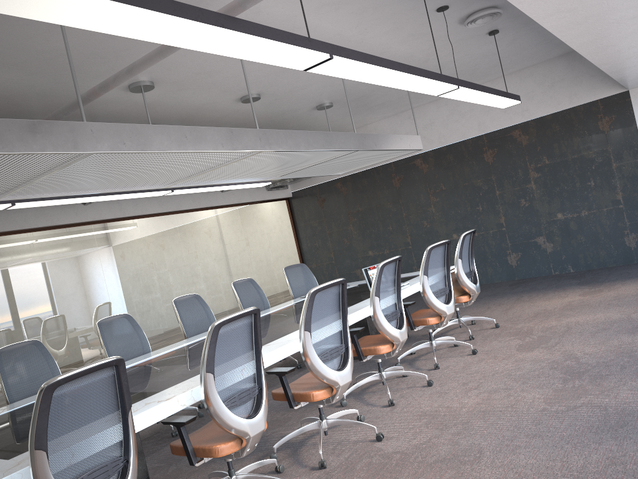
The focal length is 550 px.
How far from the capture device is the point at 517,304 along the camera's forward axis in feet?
24.1

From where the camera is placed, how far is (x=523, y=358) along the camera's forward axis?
194 inches

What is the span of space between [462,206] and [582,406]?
21.1ft

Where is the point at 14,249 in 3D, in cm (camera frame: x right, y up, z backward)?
(-397, -13, -720)

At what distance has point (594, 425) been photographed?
3.31 meters

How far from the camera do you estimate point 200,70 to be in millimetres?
5512

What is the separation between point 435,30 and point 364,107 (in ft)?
10.2

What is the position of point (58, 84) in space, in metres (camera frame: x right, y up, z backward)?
(-2.36, 1.41, -5.02)

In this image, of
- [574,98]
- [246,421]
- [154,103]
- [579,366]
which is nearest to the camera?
[246,421]

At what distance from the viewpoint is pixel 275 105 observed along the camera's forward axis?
7.56 meters

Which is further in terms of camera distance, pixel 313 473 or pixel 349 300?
pixel 349 300

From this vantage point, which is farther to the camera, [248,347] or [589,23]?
[589,23]

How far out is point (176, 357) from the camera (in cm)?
468

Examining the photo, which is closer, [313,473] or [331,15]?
[313,473]

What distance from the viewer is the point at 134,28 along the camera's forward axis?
2.21 metres

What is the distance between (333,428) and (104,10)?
11.0 ft

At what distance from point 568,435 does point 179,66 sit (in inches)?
175

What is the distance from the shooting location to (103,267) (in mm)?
8173

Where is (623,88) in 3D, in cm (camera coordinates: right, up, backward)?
(448, 223, -814)

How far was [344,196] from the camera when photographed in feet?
36.6

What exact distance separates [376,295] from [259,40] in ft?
8.16

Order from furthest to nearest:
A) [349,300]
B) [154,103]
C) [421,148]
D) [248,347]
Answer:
1. [421,148]
2. [154,103]
3. [349,300]
4. [248,347]

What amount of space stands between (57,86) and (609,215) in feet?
25.3
